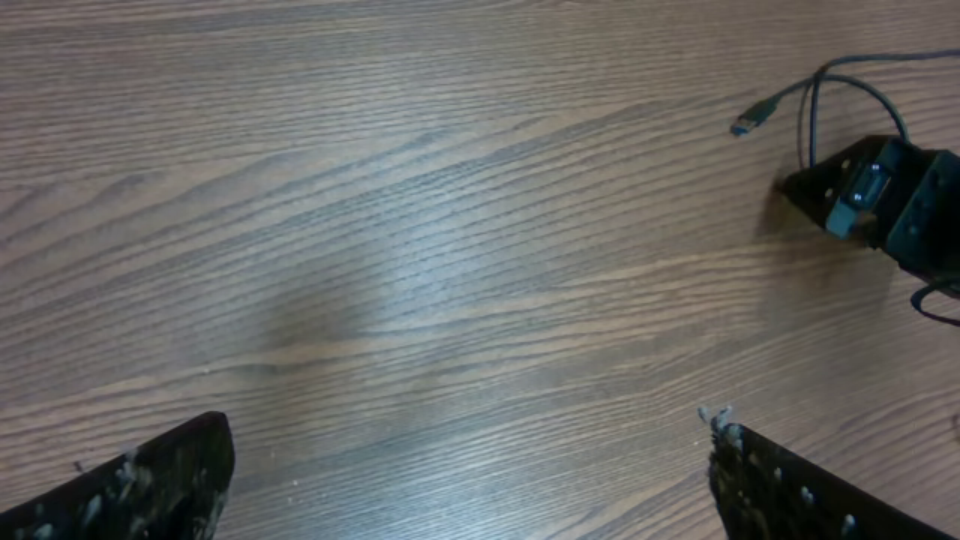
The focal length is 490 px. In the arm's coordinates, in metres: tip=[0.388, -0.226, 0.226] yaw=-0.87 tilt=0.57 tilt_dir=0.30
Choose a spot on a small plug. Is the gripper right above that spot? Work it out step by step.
Small plug: at (758, 113)
Spot straight below the gripper: (392, 343)
Error right in the picture ≈ 0.285 m
Error up in the picture ≈ 0.182 m
Picture right, in the arm's axes = (cos(yaw), sin(yaw)) = (cos(-0.87), sin(-0.87)) = (0.645, -0.764)
Picture up, in the arm's axes = (-sin(yaw), cos(yaw)) = (0.764, 0.645)
Move = error right × picture right + error up × picture up = 0.285 × (0.645, -0.764) + 0.182 × (0.764, 0.645) = (0.323, -0.100) m
Goal = tip + move = (0.388, -0.226) + (0.323, -0.100) = (0.711, -0.326) m
Distance to move = √(0.323² + (-0.100)²) = 0.338 m
Lined up (within 0.02 m)? 0.338 ≥ 0.02, so no
